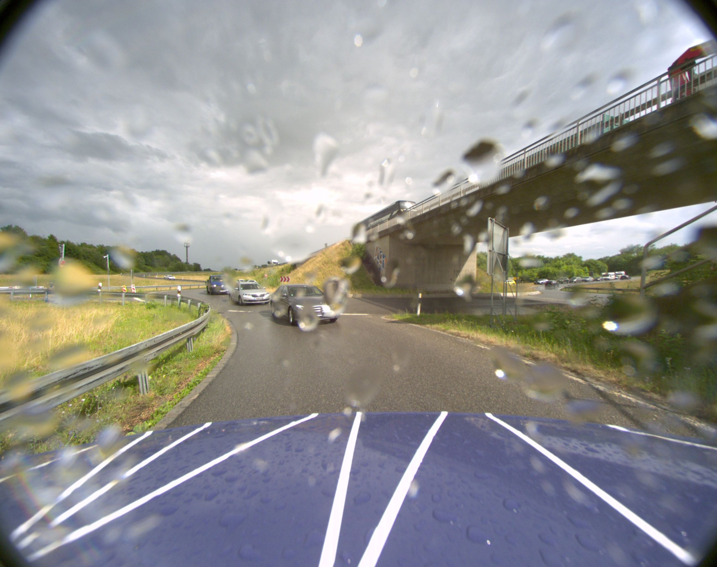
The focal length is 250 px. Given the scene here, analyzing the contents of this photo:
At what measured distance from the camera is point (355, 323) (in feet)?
33.2

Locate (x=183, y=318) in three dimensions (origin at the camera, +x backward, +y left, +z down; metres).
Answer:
(-11.46, 8.03, 1.45)

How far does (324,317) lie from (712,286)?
880 cm

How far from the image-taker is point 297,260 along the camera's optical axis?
252ft

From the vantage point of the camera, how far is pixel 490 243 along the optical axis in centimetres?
773

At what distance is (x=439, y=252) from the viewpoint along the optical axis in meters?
27.7

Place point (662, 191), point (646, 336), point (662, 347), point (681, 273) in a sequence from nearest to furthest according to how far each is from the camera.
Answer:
1. point (662, 347)
2. point (646, 336)
3. point (681, 273)
4. point (662, 191)

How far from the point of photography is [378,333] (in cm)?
810

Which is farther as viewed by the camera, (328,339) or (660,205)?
(660,205)

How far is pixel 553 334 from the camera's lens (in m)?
6.30

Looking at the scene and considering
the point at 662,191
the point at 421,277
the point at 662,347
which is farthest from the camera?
the point at 421,277

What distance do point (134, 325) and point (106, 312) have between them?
586 cm

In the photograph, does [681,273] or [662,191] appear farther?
[662,191]

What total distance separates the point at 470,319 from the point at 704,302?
7.17m

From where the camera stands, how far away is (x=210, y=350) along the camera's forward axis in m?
6.31

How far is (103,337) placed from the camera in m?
8.21

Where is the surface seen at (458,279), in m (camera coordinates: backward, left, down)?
(-28.70, -11.20, -0.73)

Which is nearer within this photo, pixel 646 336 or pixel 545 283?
pixel 646 336

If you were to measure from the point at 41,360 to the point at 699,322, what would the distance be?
1314 cm

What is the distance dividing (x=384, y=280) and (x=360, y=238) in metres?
9.01

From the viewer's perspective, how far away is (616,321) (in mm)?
5717

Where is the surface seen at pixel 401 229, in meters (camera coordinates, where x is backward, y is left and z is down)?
(-22.87, -3.77, -5.11)

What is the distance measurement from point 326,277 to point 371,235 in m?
7.57
